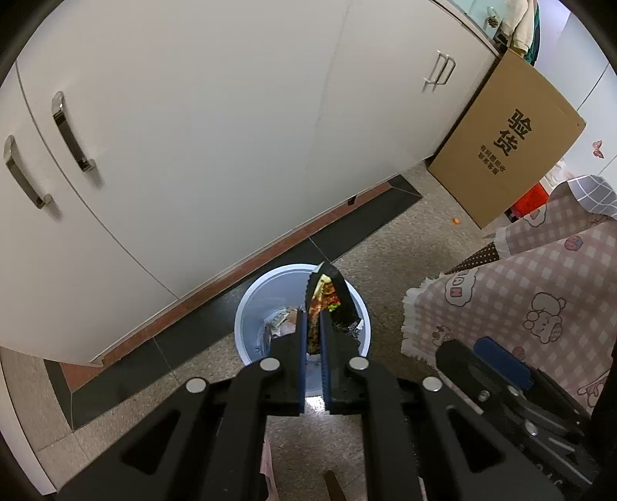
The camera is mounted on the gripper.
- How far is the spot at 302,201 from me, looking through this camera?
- 23.4 in
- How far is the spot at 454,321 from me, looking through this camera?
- 13.1 in
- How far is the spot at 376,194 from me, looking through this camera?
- 36.8 in
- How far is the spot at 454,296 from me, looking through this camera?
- 12.2 in
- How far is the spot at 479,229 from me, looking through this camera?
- 39.1 in
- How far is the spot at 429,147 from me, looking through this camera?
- 35.2 in
